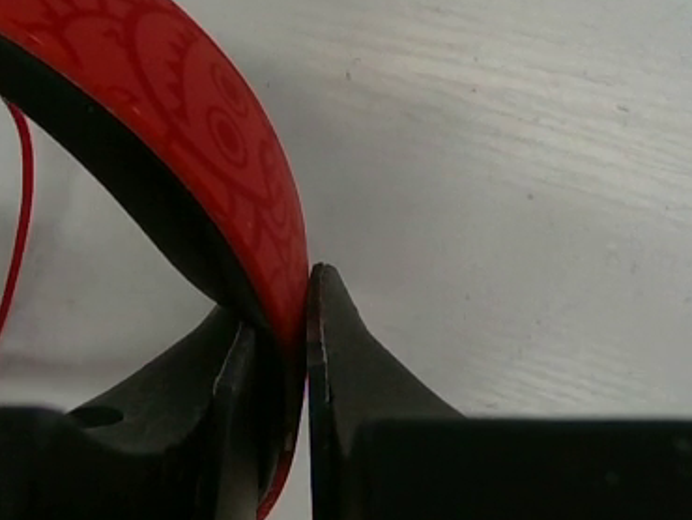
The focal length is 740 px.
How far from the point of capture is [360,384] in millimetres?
87

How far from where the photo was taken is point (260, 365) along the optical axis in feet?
0.370

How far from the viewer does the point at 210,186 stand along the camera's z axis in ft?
0.323

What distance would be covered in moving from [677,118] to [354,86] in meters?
0.099

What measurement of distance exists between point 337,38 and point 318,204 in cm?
5.3

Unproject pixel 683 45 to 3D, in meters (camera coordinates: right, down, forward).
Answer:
(0.101, -0.064, 0.217)

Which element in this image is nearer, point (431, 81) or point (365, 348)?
point (365, 348)

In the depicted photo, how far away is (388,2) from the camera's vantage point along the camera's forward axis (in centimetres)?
22.2

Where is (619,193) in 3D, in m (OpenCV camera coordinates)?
(0.084, -0.021, 0.226)

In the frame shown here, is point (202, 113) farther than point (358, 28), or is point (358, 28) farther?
point (358, 28)

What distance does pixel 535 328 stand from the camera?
235 mm

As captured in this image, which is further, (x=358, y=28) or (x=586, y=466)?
(x=358, y=28)

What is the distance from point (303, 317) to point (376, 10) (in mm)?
134

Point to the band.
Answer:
(98, 25)

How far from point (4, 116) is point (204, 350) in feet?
0.571

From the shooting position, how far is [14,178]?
9.46 inches

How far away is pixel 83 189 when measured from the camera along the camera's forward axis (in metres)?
0.239

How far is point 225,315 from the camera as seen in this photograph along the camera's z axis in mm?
115
